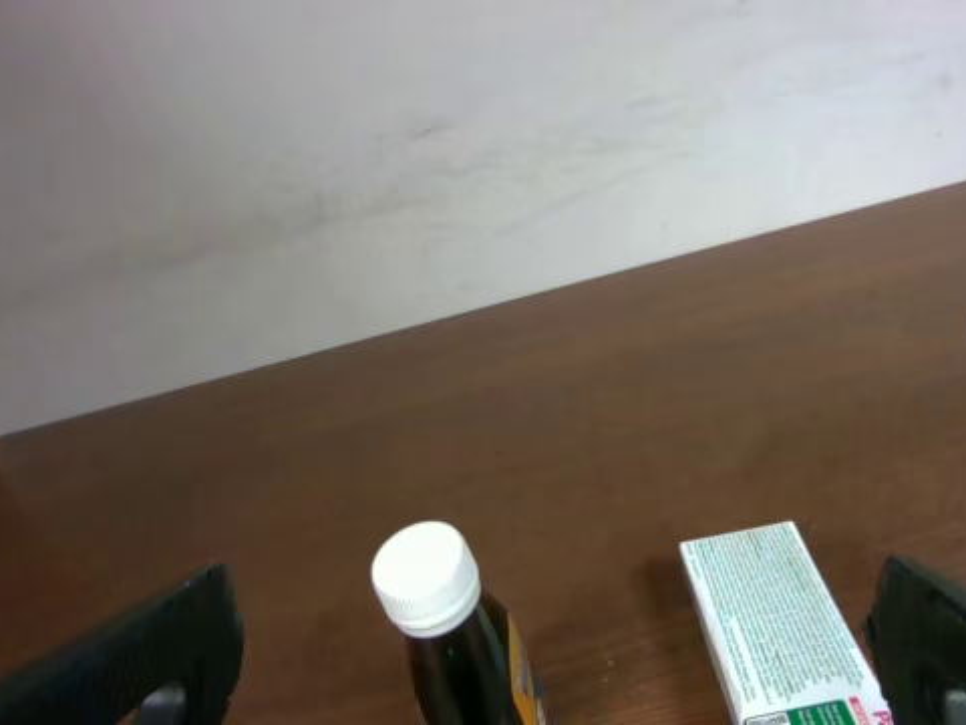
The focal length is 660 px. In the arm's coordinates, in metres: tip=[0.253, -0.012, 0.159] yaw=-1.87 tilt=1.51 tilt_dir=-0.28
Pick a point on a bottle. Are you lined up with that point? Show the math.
Bottle: pixel (471, 675)
Spot straight below the gripper: below the picture
Error right in the picture ≈ -0.045 m
Error up in the picture ≈ 0.052 m
Picture right, in the arm's axes = (cos(yaw), sin(yaw)) = (cos(-1.87), sin(-1.87)) = (-0.295, -0.956)
Picture up, in the arm's axes = (-sin(yaw), cos(yaw)) = (0.956, -0.295)
Move = error right * picture right + error up * picture up = -0.045 * (-0.295, -0.956) + 0.052 * (0.956, -0.295) = (0.063, 0.028) m
Goal = tip + move = (0.253, -0.012) + (0.063, 0.028) = (0.316, 0.016) m
Distance to move = sqrt(0.063^2 + 0.028^2) = 0.069 m
Lined up (within 0.02 m)? 0.069 >= 0.02, so no
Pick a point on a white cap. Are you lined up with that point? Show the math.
White cap: pixel (423, 564)
Spot straight below the gripper: below the picture
Error right in the picture ≈ -0.048 m
Error up in the picture ≈ 0.058 m
Picture right, in the arm's axes = (cos(yaw), sin(yaw)) = (cos(-1.87), sin(-1.87)) = (-0.295, -0.956)
Picture up, in the arm's axes = (-sin(yaw), cos(yaw)) = (0.956, -0.295)
Move = error right * picture right + error up * picture up = -0.048 * (-0.295, -0.956) + 0.058 * (0.956, -0.295) = (0.070, 0.029) m
Goal = tip + move = (0.253, -0.012) + (0.070, 0.029) = (0.323, 0.017) m
Distance to move = sqrt(0.070^2 + 0.029^2) = 0.076 m
Lined up (within 0.02 m)? 0.076 >= 0.02, so no
